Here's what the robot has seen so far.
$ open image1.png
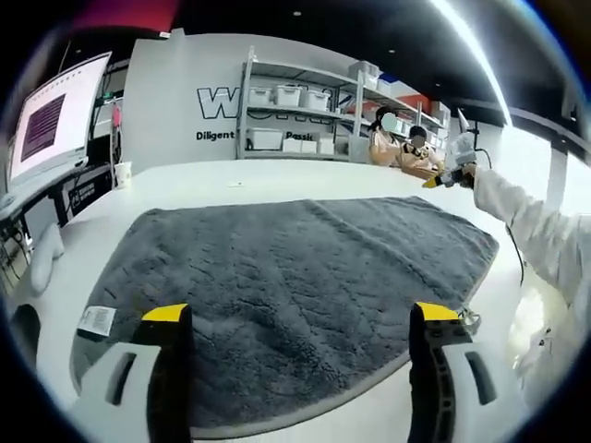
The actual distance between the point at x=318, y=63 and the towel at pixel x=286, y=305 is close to 341.2 cm.
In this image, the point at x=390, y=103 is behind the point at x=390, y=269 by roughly 256.7 cm.
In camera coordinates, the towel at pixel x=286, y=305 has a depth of 14.9 cm.
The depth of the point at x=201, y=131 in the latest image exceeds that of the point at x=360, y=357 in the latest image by 209.1 cm.
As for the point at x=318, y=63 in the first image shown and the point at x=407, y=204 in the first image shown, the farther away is the point at x=318, y=63 in the first image shown.
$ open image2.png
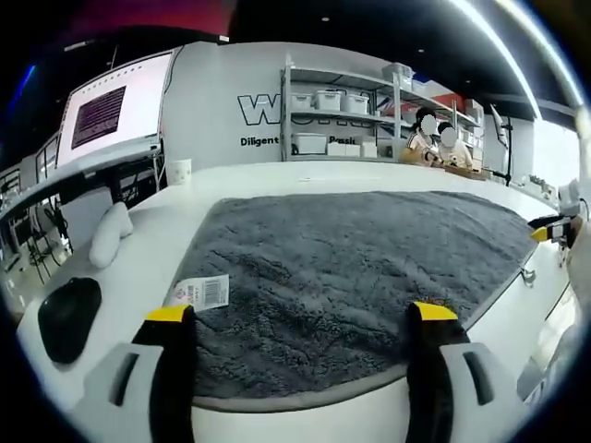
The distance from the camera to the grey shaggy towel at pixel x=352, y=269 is 15.6 cm.
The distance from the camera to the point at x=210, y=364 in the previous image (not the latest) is 8.9 cm.
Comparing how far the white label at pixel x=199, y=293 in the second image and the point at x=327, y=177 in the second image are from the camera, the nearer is the white label at pixel x=199, y=293 in the second image.
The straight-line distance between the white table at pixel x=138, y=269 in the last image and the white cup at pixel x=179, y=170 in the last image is 53.7 cm.
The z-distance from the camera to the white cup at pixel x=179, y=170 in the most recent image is 56.6 cm.
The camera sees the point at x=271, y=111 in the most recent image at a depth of 241.6 cm.
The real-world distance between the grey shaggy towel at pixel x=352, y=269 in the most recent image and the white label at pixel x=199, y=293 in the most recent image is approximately 12.2 cm.
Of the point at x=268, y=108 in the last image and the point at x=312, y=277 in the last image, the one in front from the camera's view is the point at x=312, y=277 in the last image.
